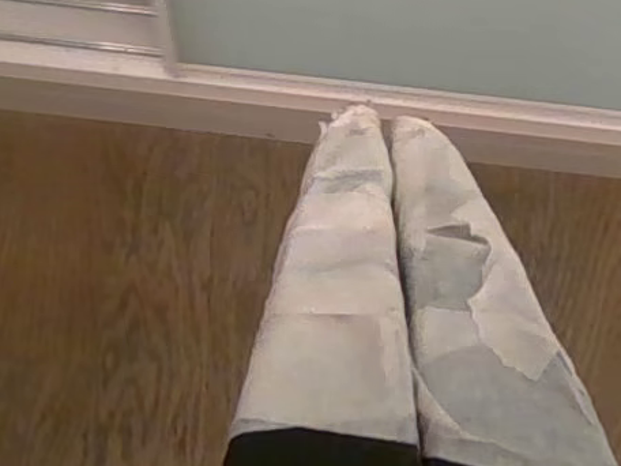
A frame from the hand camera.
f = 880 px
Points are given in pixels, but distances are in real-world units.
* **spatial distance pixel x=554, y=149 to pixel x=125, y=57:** 380 mm
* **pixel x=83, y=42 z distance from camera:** 737 mm
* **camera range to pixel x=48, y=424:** 685 mm
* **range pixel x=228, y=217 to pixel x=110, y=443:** 209 mm
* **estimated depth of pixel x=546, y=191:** 791 mm
